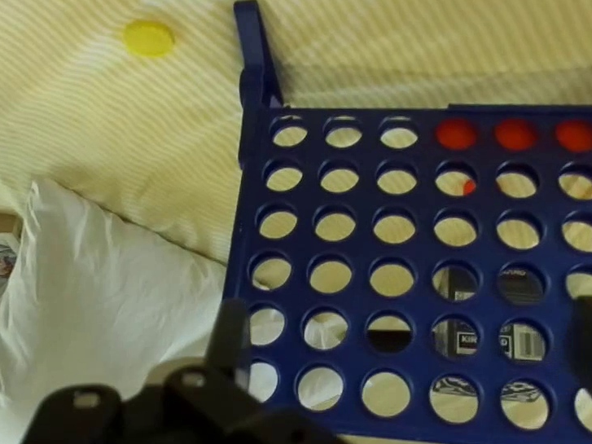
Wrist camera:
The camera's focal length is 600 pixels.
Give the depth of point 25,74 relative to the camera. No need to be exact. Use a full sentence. The estimated depth of point 25,74 from the camera is 44 cm.
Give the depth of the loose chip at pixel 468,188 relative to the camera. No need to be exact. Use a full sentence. The estimated depth of the loose chip at pixel 468,188 from the camera is 36 cm.
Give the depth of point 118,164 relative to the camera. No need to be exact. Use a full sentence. The estimated depth of point 118,164 from the camera is 53 cm.
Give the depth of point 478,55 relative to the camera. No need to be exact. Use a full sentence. The estimated depth of point 478,55 from the camera is 38 cm.
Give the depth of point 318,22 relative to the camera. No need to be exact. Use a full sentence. The estimated depth of point 318,22 from the camera is 37 cm.
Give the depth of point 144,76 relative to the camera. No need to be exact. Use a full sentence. The estimated depth of point 144,76 from the camera is 43 cm.
